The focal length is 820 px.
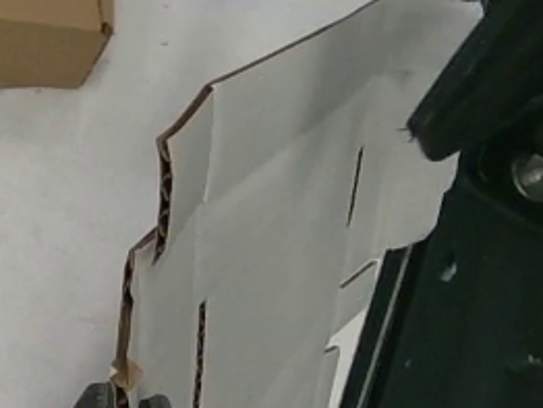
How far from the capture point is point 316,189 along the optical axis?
0.23m

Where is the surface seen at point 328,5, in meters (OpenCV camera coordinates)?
(0.029, -0.107, 0.474)

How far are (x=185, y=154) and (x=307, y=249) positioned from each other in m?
0.09

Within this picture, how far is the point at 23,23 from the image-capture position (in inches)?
12.92

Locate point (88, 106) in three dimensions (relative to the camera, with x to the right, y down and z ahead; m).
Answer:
(-0.086, -0.046, 0.385)

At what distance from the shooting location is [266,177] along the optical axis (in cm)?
19.3

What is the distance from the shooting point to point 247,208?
0.19 m

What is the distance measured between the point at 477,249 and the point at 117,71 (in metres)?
0.22

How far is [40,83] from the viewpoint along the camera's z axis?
372 millimetres

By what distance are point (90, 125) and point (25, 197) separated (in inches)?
1.94

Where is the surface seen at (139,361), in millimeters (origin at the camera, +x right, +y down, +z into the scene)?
(-23, 27, 140)

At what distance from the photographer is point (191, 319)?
0.17 m

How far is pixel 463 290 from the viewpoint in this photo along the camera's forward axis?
44.8cm

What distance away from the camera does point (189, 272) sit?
0.531ft

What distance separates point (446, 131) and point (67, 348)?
0.719ft

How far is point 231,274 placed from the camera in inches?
7.28
